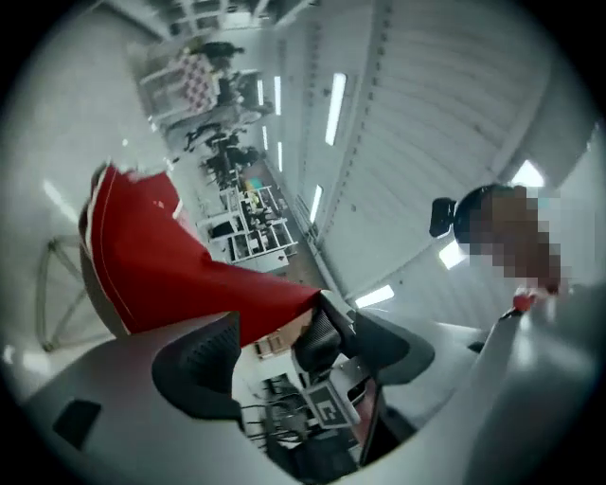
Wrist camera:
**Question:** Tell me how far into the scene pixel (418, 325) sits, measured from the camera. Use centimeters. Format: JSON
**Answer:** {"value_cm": 191.0}

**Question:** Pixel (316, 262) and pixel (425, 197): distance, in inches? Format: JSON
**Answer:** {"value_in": 141.3}

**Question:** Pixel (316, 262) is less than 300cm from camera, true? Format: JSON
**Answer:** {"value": false}

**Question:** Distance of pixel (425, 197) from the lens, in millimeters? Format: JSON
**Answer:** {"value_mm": 1447}

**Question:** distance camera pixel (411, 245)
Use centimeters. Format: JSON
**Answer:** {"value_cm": 185.4}

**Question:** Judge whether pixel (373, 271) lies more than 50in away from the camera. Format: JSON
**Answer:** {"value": true}

